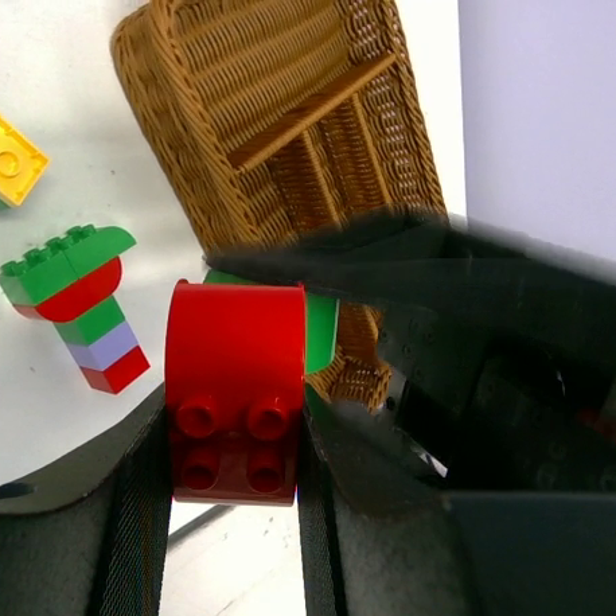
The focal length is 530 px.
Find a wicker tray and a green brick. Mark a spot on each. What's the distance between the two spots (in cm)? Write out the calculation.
Wicker tray: at (276, 108), depth ~ 46.0 cm
Green brick: at (88, 328), depth ~ 32.2 cm
Offset across the image ~ 22.7 cm
Depth offset = 46.0 - 32.2 = 13.8 cm
Total distance = sqrt(offset across the image**2 + depth offset**2) = sqrt(22.7**2 + 13.8**2) = 26.6 cm
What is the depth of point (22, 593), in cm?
5.4
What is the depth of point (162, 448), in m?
0.116
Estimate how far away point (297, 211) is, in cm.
47.2
